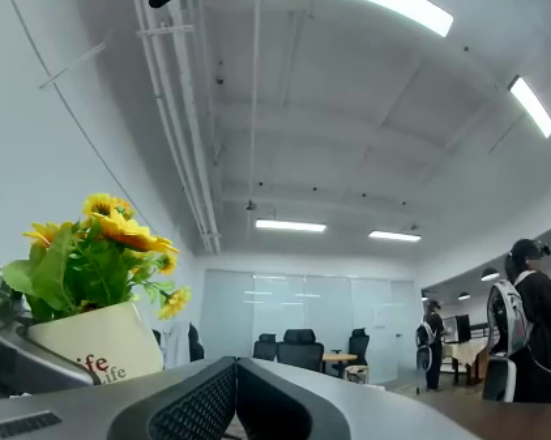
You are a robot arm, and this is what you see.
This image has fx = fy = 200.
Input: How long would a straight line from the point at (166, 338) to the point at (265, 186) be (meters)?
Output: 3.30 meters
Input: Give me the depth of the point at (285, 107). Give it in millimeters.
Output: 2655 millimeters
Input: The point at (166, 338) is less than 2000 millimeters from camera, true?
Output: Yes
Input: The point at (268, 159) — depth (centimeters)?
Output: 344 centimeters
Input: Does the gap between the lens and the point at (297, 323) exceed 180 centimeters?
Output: Yes
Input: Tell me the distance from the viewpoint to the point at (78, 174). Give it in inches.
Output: 36 inches
